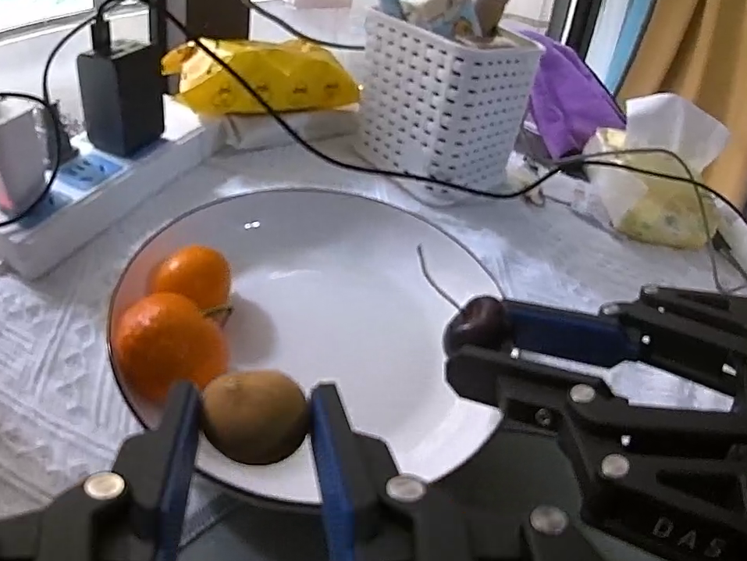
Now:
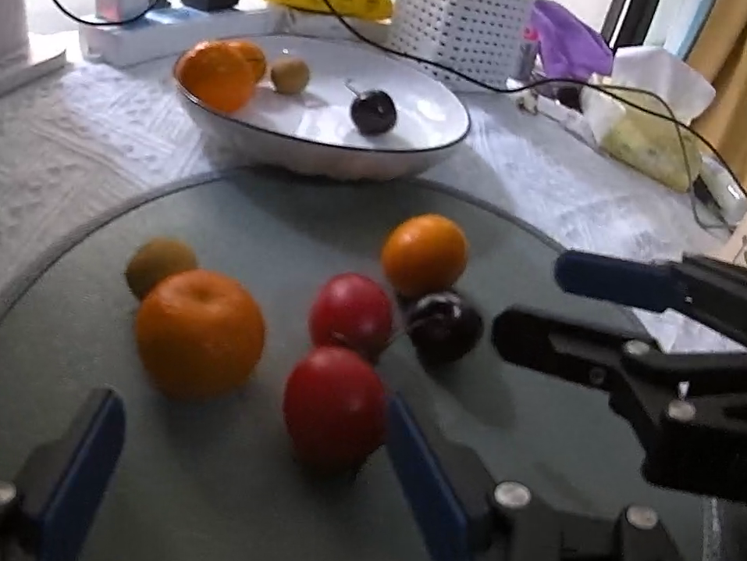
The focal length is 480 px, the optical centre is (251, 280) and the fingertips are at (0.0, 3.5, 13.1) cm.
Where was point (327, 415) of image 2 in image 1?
out of view
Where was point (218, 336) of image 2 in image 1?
out of view
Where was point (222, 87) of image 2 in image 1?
[183, 381]
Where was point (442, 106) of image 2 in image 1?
[464, 274]
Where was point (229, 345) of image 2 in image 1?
out of view
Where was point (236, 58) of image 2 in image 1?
[195, 324]
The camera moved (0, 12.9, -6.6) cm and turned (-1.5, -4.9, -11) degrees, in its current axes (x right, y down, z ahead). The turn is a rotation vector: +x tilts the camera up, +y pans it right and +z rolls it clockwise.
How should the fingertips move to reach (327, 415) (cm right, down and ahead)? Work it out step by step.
In image 1: out of view, so can't triangulate
Depth by eye ≈ 11.9 cm
Right of the camera ≈ 2.0 cm
Down from the camera ≈ 3.5 cm
From the fingertips = (right, down, depth) − fingertips = (2.0, 3.5, 11.9) − (0.0, 3.5, 13.1) = (2.0, 0.0, -1.2) cm
Between the fingers? yes
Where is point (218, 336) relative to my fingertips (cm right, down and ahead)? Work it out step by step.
In image 1: out of view, so can't triangulate
Depth by eye ≈ 12.9 cm
Right of the camera = (x − centre x) × depth ÷ focal length = (218 − 251) × 12.9 ÷ 480 = -0.9 cm
Down from the camera = (y − centre y) × depth ÷ focal length = (336 − 280) × 12.9 ÷ 480 = 1.5 cm
From the fingertips = (right, down, depth) − fingertips = (-0.9, 1.5, 12.9) − (0.0, 3.5, 13.1) = (-0.9, -2.0, -0.2) cm
Between the fingers? no
